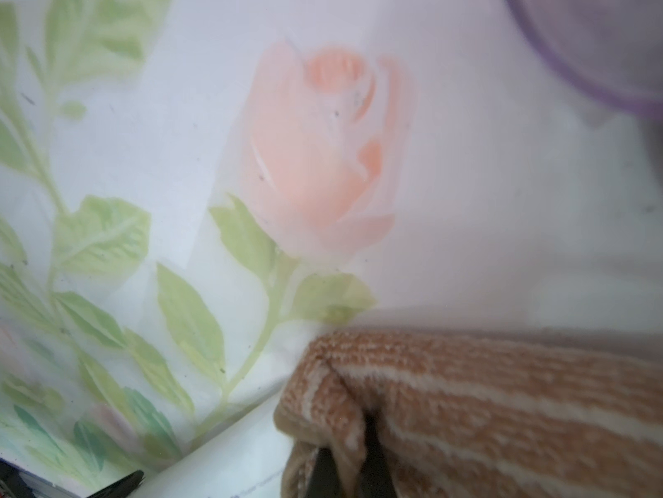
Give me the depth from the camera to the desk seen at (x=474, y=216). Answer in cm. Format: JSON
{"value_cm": 6.1}
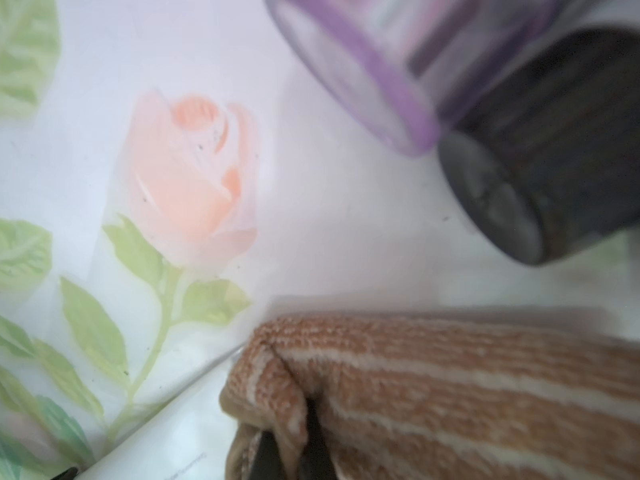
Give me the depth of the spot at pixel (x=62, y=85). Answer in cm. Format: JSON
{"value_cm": 6.9}
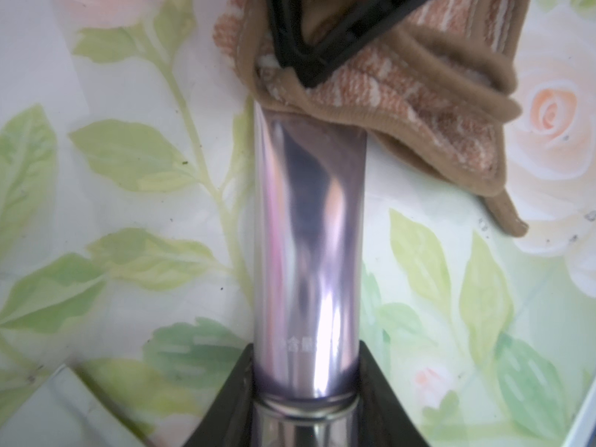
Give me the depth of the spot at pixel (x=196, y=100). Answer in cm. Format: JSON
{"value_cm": 10.5}
